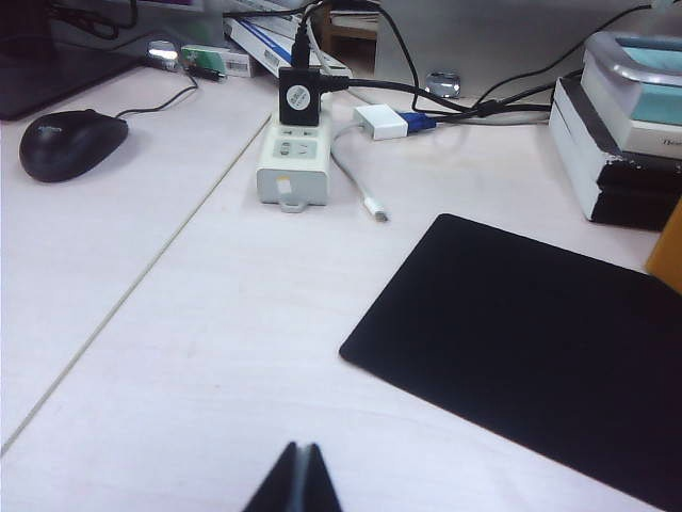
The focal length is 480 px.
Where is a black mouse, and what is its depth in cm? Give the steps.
Pixel: (62, 144)
Edge pixels: (19, 152), (124, 137)
Span in the image = √((124 − 19)² + (152 − 137)²) = 106 px
Physical span ≈ 9.0 cm
Distance from the camera = focal length × physical span / span in the image = 480 × 9.0 / 106 = 40.8 cm
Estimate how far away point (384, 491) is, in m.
0.212
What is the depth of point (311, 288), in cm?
31.5
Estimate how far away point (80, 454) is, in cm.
21.8
